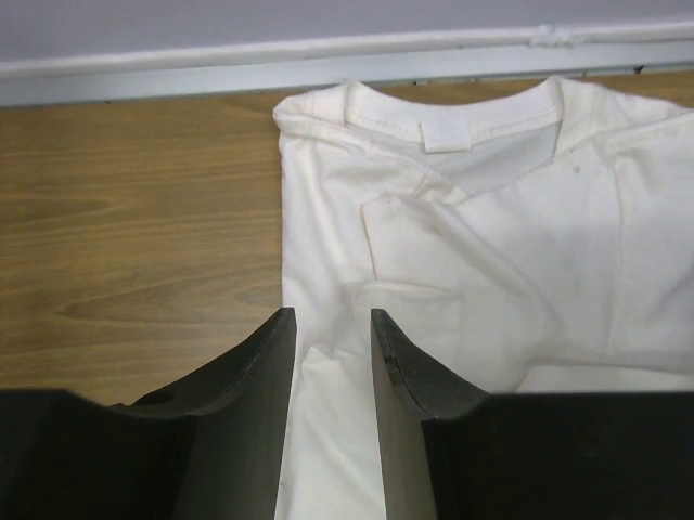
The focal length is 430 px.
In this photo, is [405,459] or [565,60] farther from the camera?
[565,60]

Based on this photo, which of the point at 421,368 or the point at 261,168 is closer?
the point at 421,368

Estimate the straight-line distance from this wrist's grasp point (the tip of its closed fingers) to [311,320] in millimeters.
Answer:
129

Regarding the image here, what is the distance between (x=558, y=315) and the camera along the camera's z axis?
10.80 inches

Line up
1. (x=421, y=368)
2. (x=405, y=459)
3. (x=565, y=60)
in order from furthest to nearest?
(x=565, y=60), (x=421, y=368), (x=405, y=459)

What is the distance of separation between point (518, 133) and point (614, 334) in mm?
146

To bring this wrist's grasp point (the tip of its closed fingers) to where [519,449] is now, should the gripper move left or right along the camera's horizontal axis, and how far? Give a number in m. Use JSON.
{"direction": "right", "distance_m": 0.019}

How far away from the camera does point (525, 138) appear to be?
285mm

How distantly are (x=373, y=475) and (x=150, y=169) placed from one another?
0.25m

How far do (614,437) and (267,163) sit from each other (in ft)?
0.92

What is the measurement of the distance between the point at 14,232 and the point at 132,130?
0.354 feet

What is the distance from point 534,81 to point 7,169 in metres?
0.37

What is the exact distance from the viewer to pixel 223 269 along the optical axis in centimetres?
28.4

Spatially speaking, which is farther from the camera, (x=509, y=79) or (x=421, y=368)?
(x=509, y=79)

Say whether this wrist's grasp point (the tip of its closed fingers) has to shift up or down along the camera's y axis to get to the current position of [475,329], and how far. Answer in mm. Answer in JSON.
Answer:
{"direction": "down", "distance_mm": 23}

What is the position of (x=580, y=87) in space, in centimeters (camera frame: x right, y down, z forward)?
(15.3, -11.8, 27.9)

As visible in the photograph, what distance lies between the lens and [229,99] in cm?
29.4

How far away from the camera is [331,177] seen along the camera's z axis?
0.28 metres

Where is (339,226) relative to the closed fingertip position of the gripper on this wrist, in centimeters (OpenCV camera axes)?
(0.0, -4.4, 13.3)

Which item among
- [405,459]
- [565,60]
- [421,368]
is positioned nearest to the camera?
[405,459]

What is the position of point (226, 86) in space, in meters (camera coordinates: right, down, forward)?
(-0.087, -0.126, 0.297)

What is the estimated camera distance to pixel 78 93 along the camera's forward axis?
0.30 m

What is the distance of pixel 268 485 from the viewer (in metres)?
0.10

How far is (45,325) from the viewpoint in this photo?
28.4cm

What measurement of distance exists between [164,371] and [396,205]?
18.8cm

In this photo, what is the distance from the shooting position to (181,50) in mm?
295

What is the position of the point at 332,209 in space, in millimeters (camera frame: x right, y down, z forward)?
(-12, -37, 282)
